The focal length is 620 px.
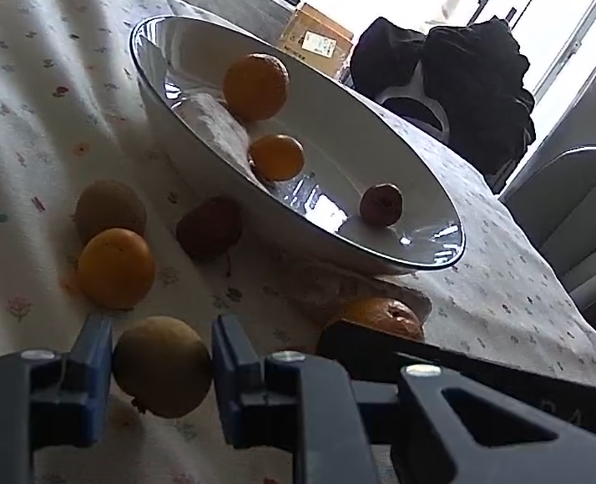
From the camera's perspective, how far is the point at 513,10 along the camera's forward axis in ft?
7.094

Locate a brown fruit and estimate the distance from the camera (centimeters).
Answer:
(108, 209), 20.4 centimeters

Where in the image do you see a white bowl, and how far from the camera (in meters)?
(349, 134), 0.393 meters

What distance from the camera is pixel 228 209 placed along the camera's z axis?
23.9 cm

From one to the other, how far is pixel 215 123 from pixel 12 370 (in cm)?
20.5

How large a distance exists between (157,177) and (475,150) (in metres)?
1.114

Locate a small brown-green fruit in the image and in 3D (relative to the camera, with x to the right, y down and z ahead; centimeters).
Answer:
[161, 365], at (-3.0, 2.8, 13.4)

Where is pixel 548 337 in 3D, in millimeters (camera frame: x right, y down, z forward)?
(174, 67, 400)

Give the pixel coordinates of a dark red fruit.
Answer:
(211, 226)

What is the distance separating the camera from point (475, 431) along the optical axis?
0.091 m

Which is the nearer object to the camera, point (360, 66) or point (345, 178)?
point (345, 178)

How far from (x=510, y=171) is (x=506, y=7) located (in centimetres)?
120.3

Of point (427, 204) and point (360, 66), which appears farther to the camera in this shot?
point (360, 66)

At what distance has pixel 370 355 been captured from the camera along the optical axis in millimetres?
180

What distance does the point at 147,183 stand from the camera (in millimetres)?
258

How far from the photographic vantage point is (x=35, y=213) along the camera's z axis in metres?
0.197

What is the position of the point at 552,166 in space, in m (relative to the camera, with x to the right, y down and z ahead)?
(0.518, -0.137, 1.172)

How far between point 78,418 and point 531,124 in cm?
137.9

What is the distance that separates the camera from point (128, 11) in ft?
1.362

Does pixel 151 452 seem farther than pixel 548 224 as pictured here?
No

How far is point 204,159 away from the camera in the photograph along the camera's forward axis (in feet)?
0.779
